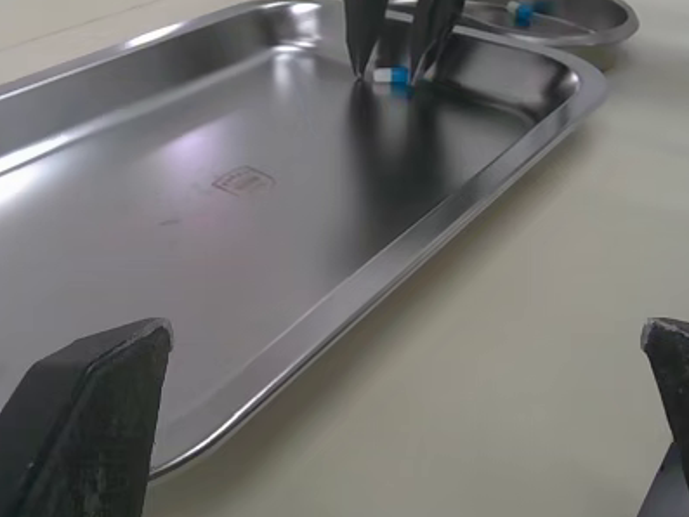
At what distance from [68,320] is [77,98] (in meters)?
0.142

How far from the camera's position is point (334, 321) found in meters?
0.175

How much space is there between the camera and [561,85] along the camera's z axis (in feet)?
1.018

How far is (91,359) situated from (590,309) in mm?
167

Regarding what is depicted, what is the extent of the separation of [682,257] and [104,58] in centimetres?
26.2

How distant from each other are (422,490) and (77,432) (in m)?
0.107

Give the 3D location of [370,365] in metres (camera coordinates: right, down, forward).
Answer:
(0.007, 0.030, 0.190)

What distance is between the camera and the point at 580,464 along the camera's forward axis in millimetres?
164

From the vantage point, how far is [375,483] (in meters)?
0.159

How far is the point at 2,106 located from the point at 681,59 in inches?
14.03

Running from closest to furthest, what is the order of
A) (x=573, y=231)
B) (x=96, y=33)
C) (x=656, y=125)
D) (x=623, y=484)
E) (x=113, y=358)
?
(x=113, y=358), (x=623, y=484), (x=573, y=231), (x=656, y=125), (x=96, y=33)

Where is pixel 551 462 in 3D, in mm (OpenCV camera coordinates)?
(50, 50, 164)

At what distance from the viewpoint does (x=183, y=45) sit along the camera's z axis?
0.348 meters

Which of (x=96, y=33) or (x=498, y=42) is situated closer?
(x=498, y=42)

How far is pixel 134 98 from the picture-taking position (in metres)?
0.331

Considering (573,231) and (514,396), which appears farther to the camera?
(573,231)

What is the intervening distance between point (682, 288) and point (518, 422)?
0.276 feet

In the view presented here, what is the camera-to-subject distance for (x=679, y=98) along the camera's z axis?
0.344 m

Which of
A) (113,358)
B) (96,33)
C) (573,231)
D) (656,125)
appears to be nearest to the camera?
(113,358)

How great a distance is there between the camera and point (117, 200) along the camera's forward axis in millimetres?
263

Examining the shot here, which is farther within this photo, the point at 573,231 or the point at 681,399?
the point at 573,231

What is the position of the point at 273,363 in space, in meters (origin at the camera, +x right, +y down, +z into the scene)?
(-0.017, 0.025, 0.163)

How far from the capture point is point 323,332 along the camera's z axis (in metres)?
0.172
